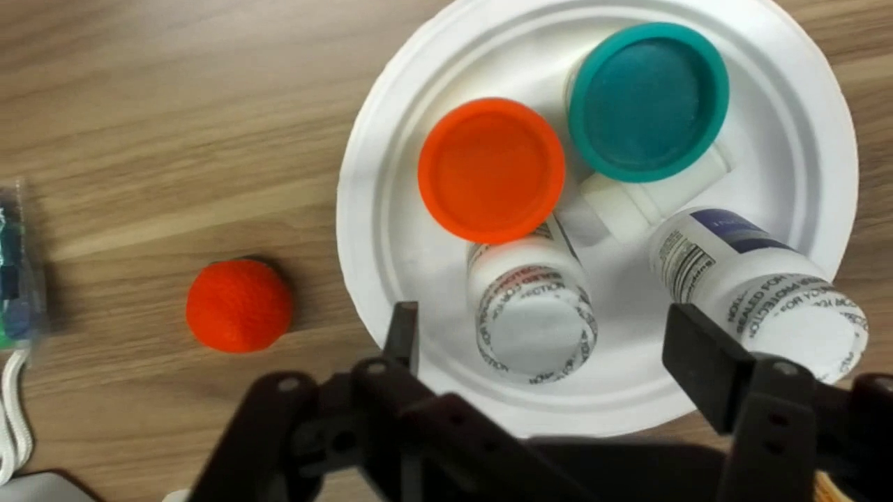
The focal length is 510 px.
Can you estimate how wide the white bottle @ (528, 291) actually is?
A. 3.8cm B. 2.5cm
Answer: A.
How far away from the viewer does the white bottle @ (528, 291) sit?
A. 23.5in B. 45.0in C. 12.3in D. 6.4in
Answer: D.
